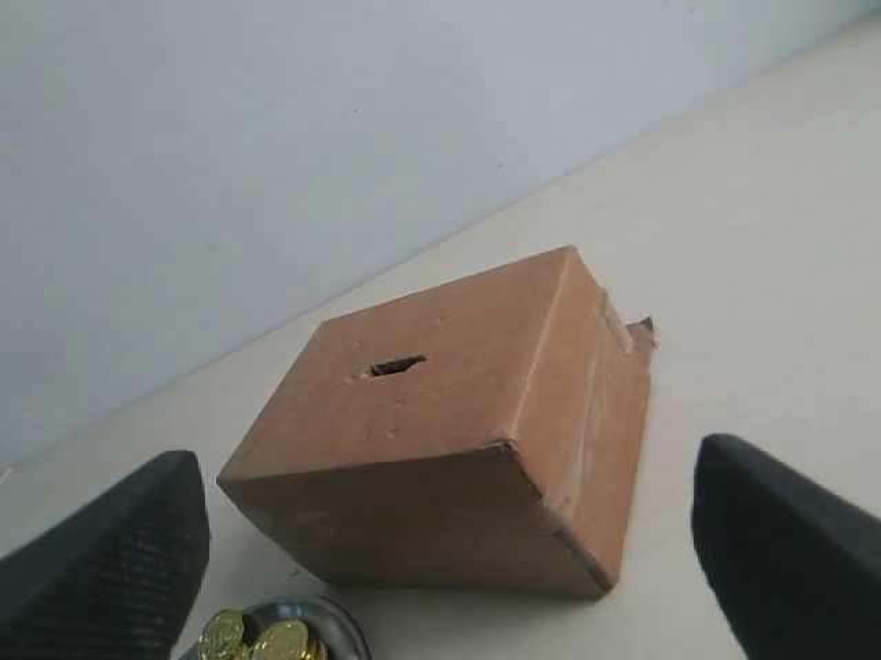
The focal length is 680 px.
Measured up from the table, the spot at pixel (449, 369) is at 11 centimeters.
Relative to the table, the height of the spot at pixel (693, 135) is 0 centimeters.
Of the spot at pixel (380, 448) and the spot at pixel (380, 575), the spot at pixel (380, 575) is lower.
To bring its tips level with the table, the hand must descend 19 centimeters.
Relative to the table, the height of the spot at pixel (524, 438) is 10 centimeters.
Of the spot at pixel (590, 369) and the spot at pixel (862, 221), the spot at pixel (862, 221) is lower.
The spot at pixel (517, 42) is 14 centimeters above the table.
